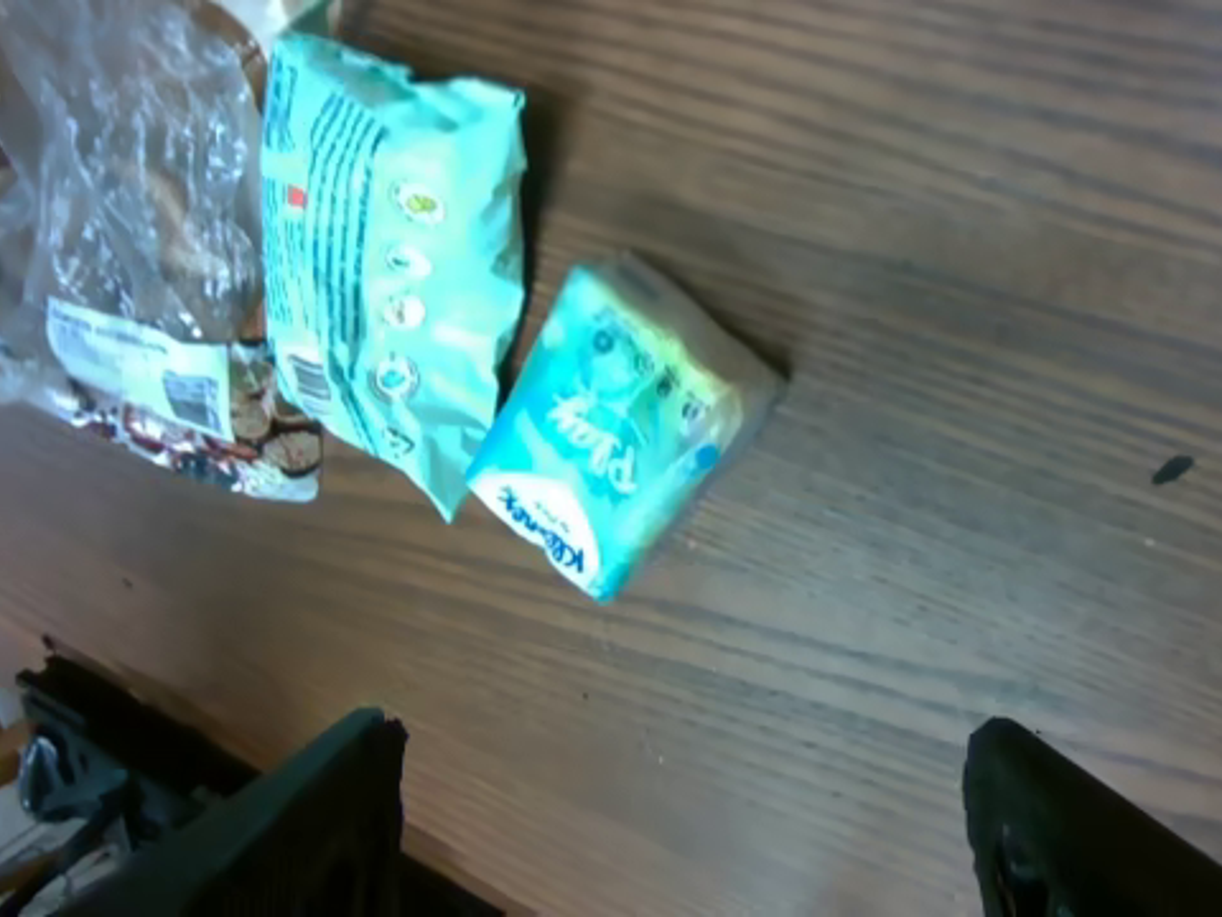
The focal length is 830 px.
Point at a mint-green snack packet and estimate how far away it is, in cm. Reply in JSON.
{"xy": [390, 161], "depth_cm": 17.4}
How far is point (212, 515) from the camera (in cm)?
31.7
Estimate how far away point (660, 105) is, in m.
0.185
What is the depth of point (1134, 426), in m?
0.170
